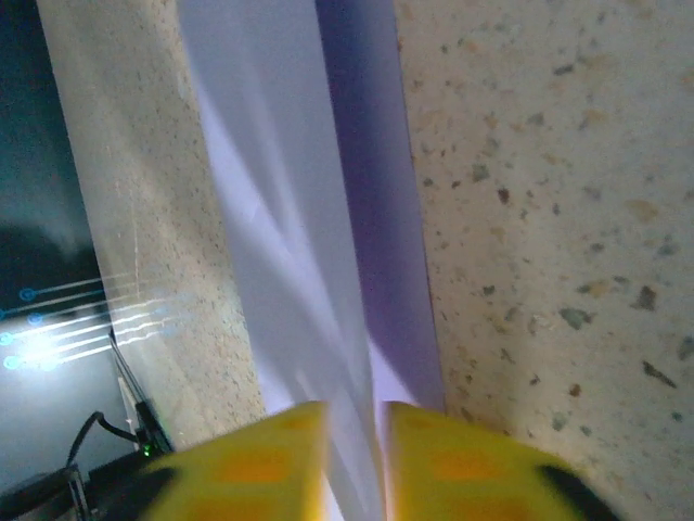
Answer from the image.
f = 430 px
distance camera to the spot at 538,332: 6.7 cm
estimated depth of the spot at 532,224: 6.4 cm
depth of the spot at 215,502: 5.9 cm
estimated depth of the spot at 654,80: 4.9 cm
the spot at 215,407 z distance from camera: 23.8 cm
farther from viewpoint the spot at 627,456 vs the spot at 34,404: the spot at 34,404
